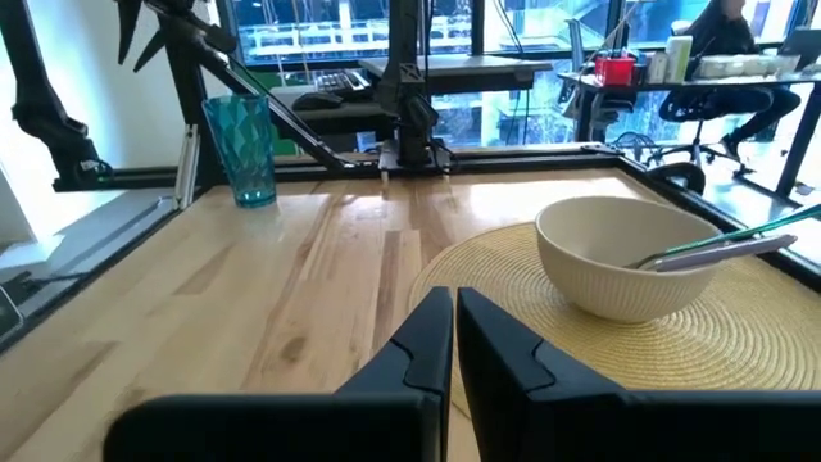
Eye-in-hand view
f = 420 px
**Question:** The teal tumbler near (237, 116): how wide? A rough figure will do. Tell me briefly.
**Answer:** Around 3 inches across.

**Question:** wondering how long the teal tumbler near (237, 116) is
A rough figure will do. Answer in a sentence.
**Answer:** I'd say 6 inches.

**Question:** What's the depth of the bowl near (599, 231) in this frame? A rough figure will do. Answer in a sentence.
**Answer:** That's 16 inches.

